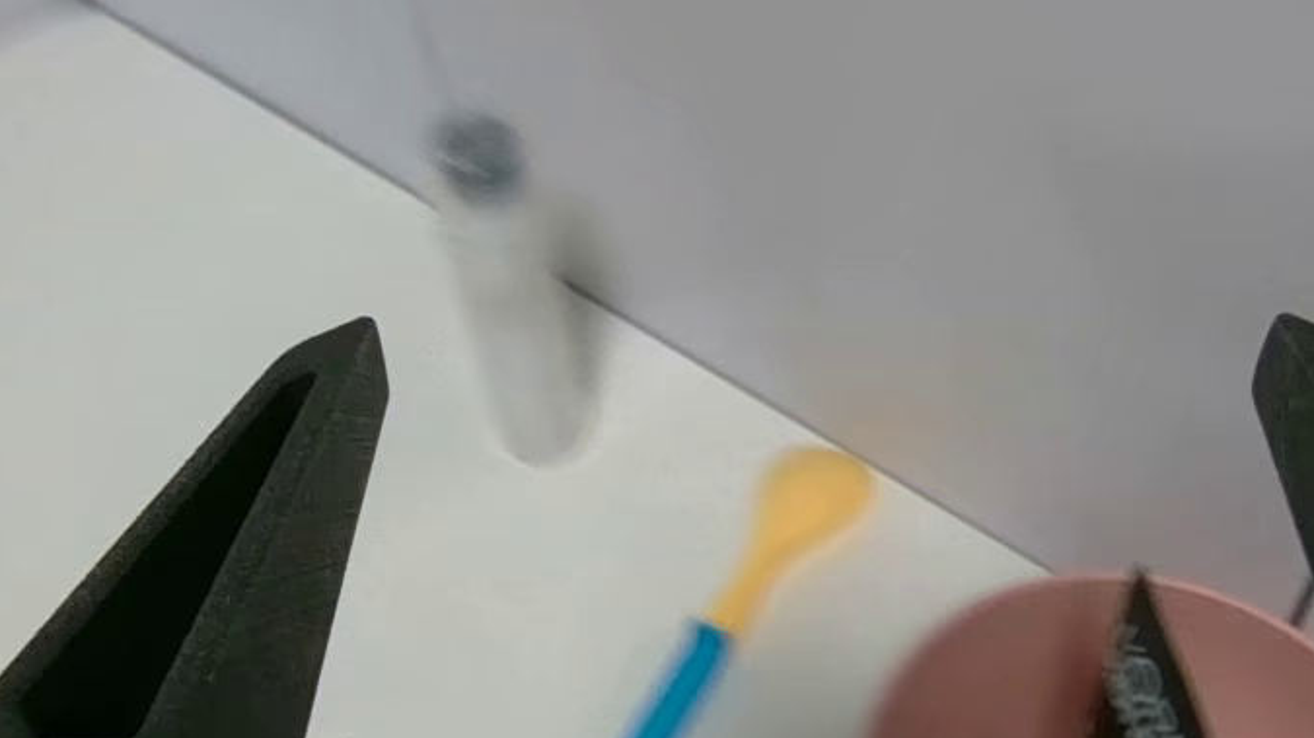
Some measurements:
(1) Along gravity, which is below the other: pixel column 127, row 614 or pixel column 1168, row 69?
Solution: pixel column 1168, row 69
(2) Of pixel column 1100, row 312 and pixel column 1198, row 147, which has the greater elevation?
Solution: pixel column 1198, row 147
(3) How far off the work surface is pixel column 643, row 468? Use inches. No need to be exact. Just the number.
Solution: 0
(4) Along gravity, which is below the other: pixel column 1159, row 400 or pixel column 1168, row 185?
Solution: pixel column 1159, row 400
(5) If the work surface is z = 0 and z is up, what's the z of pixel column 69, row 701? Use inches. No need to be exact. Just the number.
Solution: 13
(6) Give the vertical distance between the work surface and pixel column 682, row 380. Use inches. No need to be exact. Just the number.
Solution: 0
